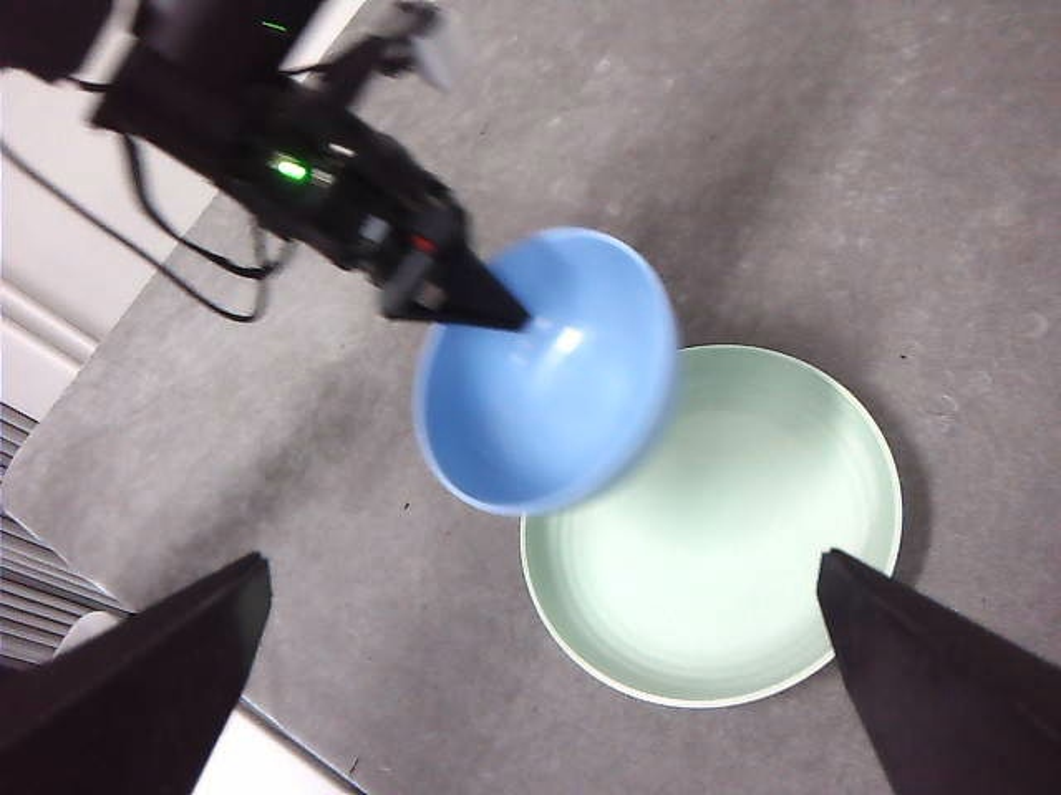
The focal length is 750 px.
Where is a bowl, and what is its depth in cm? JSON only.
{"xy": [546, 375], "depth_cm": 40.5}
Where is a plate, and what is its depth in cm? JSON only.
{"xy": [728, 545], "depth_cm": 39.5}
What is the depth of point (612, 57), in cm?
67.4
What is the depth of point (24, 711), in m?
0.076
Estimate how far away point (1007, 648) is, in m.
0.088
